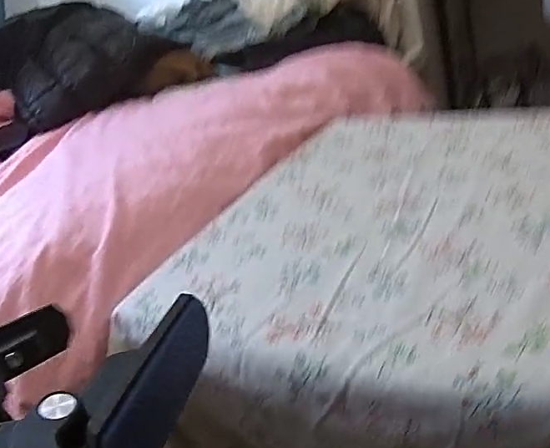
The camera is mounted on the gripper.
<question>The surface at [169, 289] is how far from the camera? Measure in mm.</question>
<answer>The camera is separated from the surface at [169, 289] by 473 millimetres.</answer>
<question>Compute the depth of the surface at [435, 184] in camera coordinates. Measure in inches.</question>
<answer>Seen from the camera, the surface at [435, 184] lies at a depth of 21.4 inches.</answer>
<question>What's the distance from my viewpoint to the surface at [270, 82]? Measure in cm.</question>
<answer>The z-distance from the camera to the surface at [270, 82] is 90.8 centimetres.</answer>
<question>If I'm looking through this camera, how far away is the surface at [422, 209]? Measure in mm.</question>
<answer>From the viewpoint of this photo, the surface at [422, 209] is 500 millimetres away.</answer>
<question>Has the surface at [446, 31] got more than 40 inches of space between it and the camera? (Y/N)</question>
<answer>Y.</answer>
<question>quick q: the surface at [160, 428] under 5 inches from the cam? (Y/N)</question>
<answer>Y.</answer>
